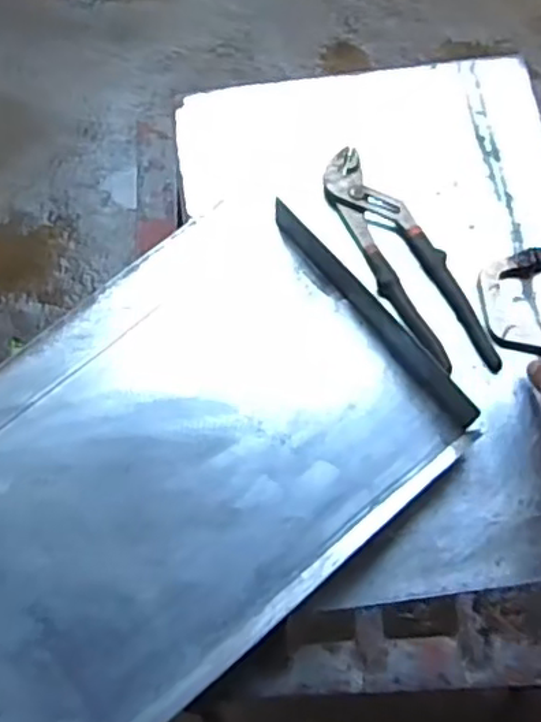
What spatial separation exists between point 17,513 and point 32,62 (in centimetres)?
153.6

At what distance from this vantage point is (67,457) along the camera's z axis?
658 millimetres

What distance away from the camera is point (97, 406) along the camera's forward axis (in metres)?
0.67

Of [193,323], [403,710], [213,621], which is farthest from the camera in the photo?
[403,710]

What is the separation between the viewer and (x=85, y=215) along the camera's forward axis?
5.673 feet

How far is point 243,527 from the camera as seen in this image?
0.64 meters

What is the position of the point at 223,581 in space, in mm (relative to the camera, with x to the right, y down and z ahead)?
(-38, 179, 625)

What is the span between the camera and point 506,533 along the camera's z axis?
0.63m

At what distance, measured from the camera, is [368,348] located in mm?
680

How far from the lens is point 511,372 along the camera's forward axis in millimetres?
671

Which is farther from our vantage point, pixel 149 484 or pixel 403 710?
pixel 403 710

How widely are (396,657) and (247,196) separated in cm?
43.4

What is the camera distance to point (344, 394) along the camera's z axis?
0.67 m

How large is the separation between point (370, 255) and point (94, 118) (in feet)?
4.30

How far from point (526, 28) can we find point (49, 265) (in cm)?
124.6

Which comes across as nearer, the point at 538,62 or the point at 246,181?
the point at 246,181

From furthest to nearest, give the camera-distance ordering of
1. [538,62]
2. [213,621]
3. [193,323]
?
[538,62] > [193,323] > [213,621]

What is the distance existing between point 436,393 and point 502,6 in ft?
5.09

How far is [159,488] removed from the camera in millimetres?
655

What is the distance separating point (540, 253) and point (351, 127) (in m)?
0.22

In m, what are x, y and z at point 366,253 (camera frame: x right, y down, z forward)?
(0.088, -0.097, 0.703)

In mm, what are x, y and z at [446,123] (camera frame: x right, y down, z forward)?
(173, -232, 758)

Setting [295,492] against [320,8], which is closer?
[295,492]
